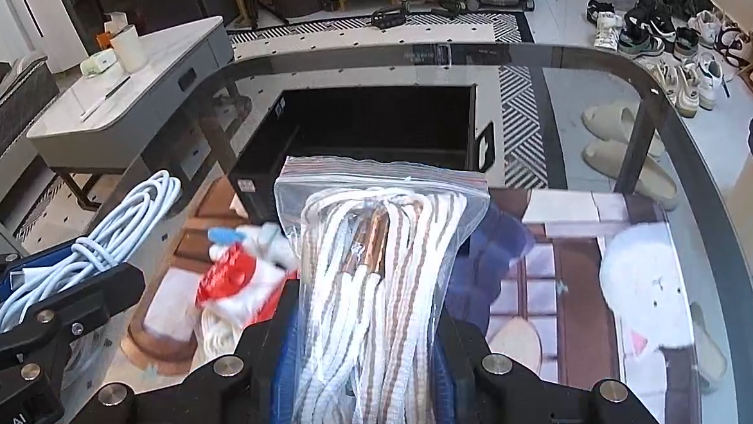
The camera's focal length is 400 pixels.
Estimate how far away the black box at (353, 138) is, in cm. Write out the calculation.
Physical size ~ 20.5 cm
Edges: (233, 167), (475, 110)
Size in pixels = sqrt((475 - 233)**2 + (167 - 110)**2) = 249 px
Distance from the camera = focal length * physical size / size in pixels = 400 * 20.5 / 249 = 32.9 cm
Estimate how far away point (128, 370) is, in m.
0.26
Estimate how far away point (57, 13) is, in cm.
211.3
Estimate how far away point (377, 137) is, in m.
0.37
